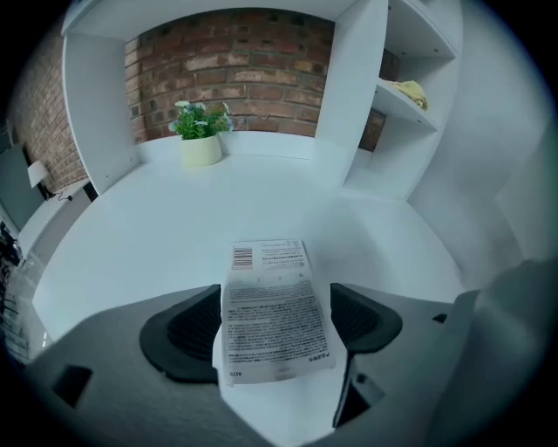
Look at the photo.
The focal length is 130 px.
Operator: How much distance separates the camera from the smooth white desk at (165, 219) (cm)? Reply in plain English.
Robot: The depth is 18.5 centimeters.
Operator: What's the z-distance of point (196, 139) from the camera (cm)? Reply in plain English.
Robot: 29.5 centimeters or so.
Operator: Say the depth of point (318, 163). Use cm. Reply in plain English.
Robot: Roughly 38.2 centimeters.
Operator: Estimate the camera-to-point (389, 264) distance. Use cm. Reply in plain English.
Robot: 16.7 centimeters or so.
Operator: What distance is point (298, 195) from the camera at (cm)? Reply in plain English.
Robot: 27.0 centimeters.
